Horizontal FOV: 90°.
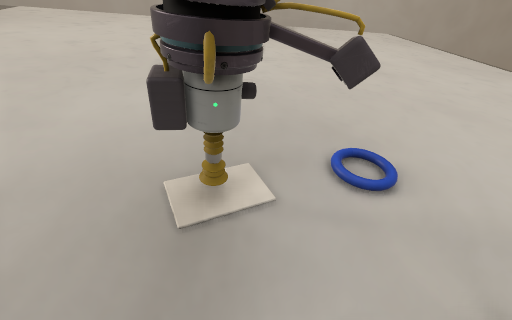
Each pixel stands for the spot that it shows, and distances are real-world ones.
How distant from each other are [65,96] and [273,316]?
1.348ft

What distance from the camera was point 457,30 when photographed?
160.9 centimetres

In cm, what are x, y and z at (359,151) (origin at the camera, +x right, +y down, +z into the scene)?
(12.3, -1.0, 30.3)

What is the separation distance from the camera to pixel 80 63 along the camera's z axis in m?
0.50

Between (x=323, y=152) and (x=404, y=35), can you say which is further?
(x=404, y=35)

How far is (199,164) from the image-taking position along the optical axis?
0.27 metres

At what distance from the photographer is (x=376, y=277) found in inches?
7.17

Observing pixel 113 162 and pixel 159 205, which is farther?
pixel 113 162

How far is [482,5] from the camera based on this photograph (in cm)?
154.7

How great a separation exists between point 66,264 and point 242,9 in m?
0.19

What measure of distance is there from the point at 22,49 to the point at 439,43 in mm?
2060

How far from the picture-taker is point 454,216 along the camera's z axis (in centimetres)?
24.2

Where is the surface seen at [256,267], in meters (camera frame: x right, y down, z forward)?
(0.000, 0.076, 0.180)

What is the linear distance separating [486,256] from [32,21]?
3.800 feet

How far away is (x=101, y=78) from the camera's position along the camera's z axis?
1.470ft

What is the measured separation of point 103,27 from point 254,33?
2.941ft

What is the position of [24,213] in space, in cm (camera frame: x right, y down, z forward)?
(-18.0, 4.2, 19.9)

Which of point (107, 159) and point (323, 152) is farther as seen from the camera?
point (323, 152)

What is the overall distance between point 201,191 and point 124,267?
0.279 ft

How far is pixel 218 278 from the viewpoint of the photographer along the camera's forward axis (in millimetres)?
171

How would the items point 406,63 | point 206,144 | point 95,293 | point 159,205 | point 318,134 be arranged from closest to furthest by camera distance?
point 95,293 < point 206,144 < point 159,205 < point 318,134 < point 406,63

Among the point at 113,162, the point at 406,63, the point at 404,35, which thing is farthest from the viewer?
the point at 404,35

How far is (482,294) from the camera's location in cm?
17.9
